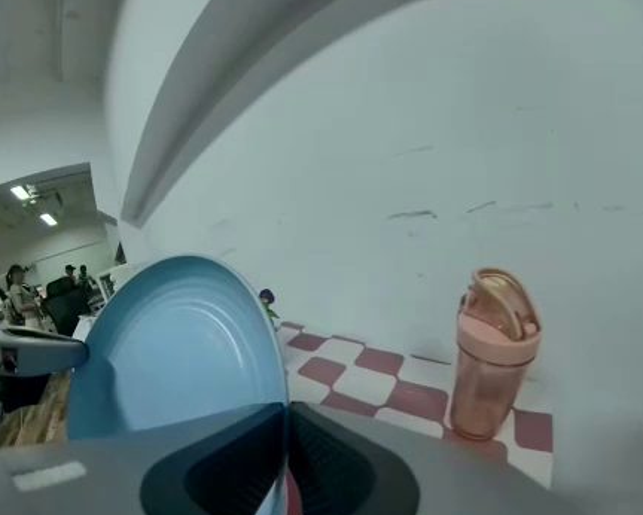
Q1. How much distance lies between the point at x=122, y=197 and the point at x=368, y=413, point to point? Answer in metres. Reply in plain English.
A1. The actual distance between the point at x=122, y=197 and the point at x=368, y=413 is close to 1.819 metres.

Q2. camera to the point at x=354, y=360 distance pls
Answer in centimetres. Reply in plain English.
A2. Looking through the camera, the point at x=354, y=360 is about 38.5 centimetres away.

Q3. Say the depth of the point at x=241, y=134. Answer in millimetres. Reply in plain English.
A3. In camera coordinates, the point at x=241, y=134 has a depth of 549 millimetres.

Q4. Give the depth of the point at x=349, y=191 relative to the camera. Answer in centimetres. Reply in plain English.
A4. The camera sees the point at x=349, y=191 at a depth of 41.0 centimetres.

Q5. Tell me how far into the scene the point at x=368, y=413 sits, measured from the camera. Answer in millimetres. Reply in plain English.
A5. The point at x=368, y=413 lies at roughly 264 millimetres from the camera.

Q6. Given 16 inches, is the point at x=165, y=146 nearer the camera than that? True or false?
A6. False

